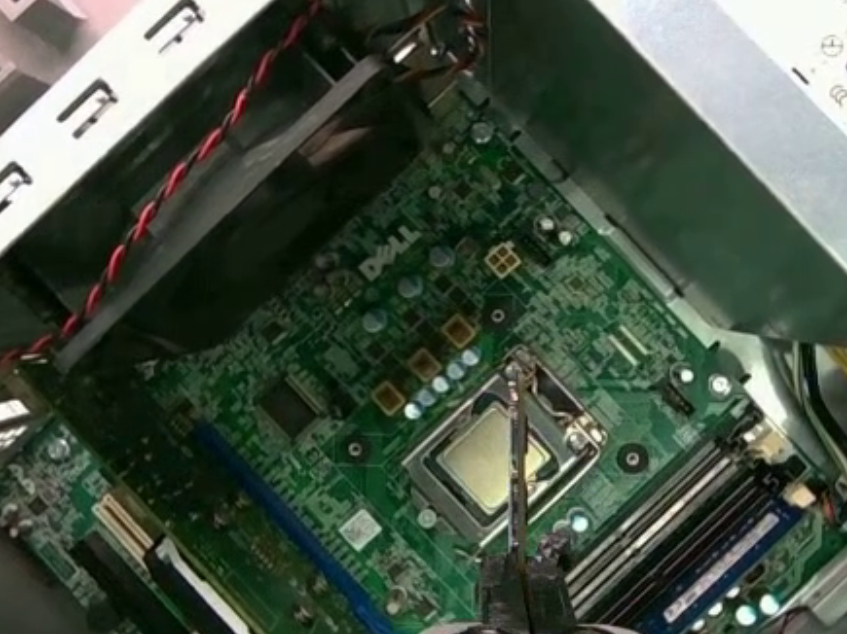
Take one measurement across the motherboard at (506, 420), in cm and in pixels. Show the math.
Real size ≈ 18.3 cm
Edge pixels: (233, 610), (669, 309)
Size in the image = √((669 − 233)² + (610 − 309)²) = 530 px
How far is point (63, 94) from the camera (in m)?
0.141
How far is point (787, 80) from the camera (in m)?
0.154
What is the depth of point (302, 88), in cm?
15.8
